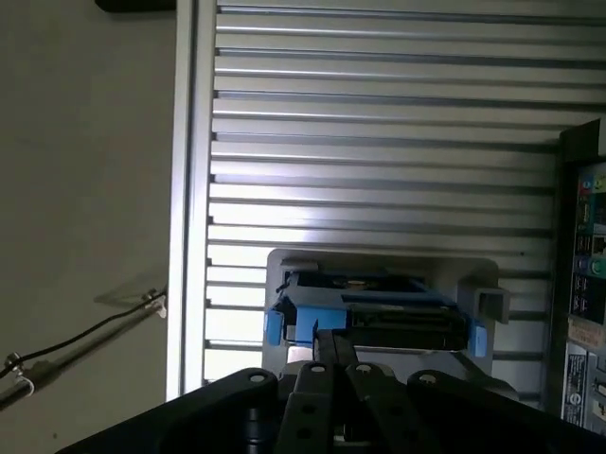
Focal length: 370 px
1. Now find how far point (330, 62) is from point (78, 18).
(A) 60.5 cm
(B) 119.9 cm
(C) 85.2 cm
(B) 119.9 cm
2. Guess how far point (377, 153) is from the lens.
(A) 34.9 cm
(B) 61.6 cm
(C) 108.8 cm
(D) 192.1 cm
(A) 34.9 cm
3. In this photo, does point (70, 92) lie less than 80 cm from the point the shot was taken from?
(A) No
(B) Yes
(A) No
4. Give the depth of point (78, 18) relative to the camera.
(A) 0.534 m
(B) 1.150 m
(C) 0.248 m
(B) 1.150 m
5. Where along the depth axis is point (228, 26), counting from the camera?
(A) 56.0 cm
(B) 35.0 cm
(B) 35.0 cm
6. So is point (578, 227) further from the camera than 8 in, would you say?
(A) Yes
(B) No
(A) Yes
